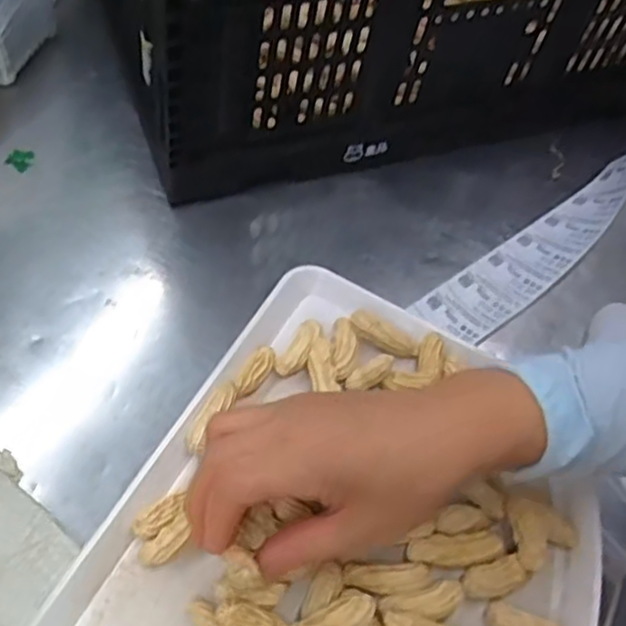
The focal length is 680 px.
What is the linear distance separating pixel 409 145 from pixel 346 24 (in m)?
0.168

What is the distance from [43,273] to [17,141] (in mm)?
174

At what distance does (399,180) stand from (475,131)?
10.1 cm

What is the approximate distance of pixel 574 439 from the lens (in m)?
0.327

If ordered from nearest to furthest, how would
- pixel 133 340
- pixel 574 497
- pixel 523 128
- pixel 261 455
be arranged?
pixel 261 455 < pixel 574 497 < pixel 133 340 < pixel 523 128

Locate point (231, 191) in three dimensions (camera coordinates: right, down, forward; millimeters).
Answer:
(-78, -115, 634)

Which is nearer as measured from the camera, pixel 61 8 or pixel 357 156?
pixel 357 156

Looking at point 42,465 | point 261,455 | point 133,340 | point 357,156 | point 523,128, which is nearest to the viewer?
point 261,455

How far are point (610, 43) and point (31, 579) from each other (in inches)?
28.23

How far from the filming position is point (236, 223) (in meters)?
0.633

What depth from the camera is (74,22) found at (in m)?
0.742

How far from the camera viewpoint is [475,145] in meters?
0.725

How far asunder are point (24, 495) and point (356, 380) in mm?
246

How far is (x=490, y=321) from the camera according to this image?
0.615 m

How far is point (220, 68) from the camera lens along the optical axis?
0.539 meters

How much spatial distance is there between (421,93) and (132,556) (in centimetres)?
50.2

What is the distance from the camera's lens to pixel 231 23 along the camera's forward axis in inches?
20.05

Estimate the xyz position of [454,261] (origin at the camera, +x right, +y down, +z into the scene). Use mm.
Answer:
(126, -48, 652)

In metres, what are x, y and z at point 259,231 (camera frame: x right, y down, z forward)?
(-0.053, -0.077, 0.635)

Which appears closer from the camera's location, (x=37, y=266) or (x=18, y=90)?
(x=37, y=266)

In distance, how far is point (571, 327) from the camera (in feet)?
2.107

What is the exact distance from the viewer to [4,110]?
682 millimetres

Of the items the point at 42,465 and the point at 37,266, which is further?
the point at 37,266
